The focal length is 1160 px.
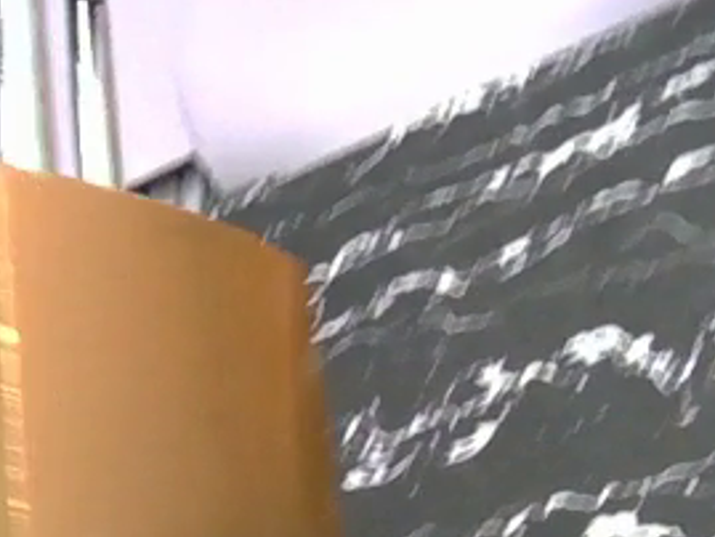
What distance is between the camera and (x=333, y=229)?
70.8cm

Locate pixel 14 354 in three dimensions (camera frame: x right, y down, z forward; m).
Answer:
(-0.036, 0.009, 0.120)

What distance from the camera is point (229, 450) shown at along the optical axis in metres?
0.14

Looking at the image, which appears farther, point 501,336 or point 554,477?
point 501,336

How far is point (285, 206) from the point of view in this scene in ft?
2.46

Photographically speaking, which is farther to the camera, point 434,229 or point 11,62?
point 434,229

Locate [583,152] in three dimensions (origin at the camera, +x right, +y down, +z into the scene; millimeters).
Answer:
(127, -63, 658)

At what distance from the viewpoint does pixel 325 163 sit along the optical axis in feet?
2.50

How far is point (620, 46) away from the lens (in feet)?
2.35

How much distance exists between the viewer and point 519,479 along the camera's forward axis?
0.51 meters

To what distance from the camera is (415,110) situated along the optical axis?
0.76 meters

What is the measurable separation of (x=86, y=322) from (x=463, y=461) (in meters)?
0.42

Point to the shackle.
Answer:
[17, 14]

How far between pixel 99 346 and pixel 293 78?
67.6 centimetres

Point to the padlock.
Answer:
(136,386)

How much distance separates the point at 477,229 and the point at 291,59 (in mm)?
205

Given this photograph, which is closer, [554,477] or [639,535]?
[639,535]

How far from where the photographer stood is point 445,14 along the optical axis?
2.525ft

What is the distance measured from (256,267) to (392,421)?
1.410 ft
